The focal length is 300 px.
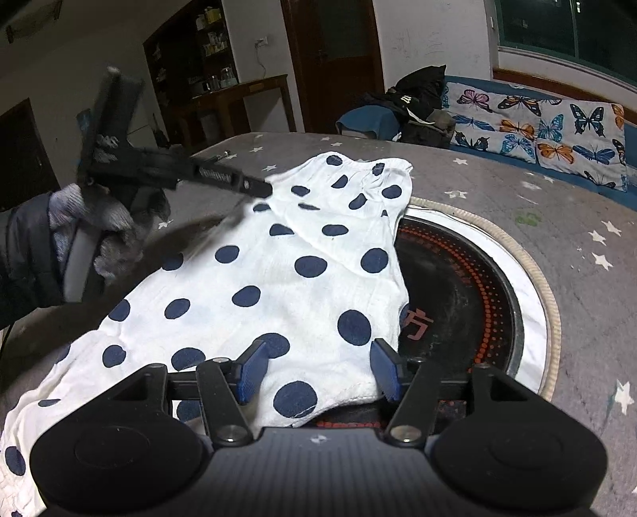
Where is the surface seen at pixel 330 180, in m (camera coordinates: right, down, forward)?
(0.014, -0.103, 0.309)

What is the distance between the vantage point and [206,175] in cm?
20.0

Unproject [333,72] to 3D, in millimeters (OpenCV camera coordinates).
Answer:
(124, -1599, 1923)

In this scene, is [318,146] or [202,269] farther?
[318,146]

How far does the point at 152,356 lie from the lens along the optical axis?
16.0cm

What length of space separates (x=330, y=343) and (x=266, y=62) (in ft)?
9.168

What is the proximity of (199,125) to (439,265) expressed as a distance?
14.439 ft

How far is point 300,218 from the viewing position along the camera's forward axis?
0.792 feet

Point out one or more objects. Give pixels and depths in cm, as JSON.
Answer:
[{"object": "round black heater plate", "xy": [458, 286], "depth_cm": 20.6}]

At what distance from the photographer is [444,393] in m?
0.081

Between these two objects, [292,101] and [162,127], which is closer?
[292,101]

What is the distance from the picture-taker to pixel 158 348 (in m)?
0.167

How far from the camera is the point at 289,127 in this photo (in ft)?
8.178

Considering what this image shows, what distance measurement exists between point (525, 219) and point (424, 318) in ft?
0.623

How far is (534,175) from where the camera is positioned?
1.088 ft

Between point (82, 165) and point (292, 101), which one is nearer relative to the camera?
point (82, 165)

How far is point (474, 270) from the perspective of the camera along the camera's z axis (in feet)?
0.708

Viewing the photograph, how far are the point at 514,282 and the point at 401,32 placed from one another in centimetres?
202.0
